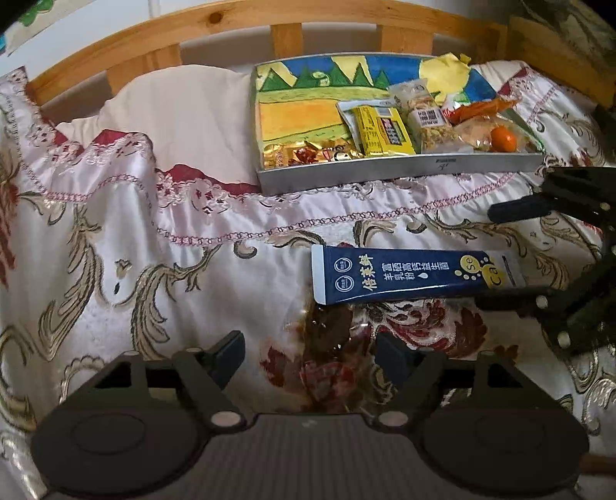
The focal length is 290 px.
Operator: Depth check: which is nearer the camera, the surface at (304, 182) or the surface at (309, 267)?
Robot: the surface at (309, 267)
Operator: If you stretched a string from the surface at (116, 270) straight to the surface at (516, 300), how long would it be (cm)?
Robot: about 25.0cm
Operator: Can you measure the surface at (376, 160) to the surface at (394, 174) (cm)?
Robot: about 2.9cm
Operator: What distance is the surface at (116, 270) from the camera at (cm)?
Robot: about 15.2cm
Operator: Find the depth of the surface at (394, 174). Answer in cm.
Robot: about 25.7cm
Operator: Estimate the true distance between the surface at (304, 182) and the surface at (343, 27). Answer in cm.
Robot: about 33.5cm
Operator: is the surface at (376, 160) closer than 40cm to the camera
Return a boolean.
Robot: true
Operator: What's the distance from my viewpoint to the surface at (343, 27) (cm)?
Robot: about 34.4cm
